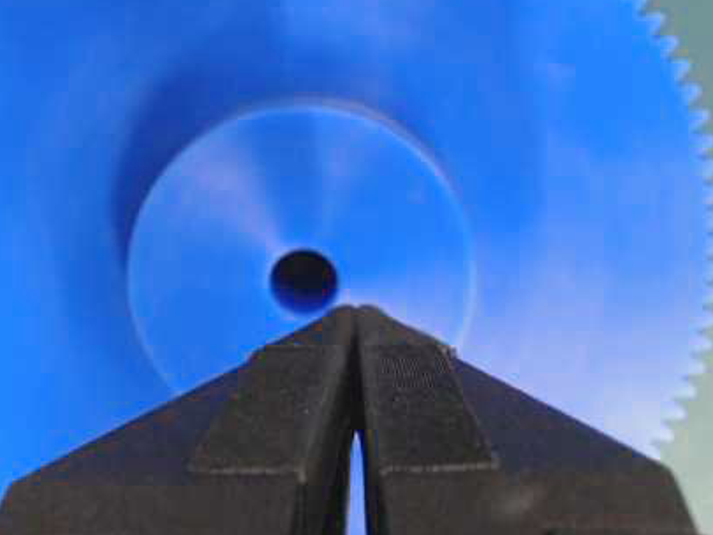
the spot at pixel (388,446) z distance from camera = 105 millimeters.
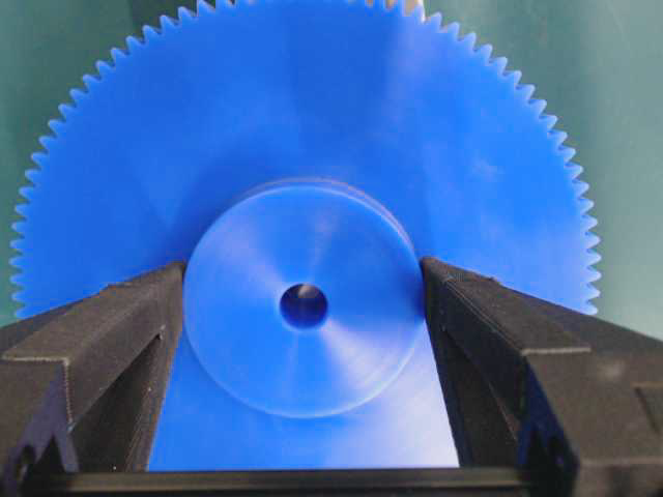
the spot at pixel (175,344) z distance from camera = 160 millimeters.
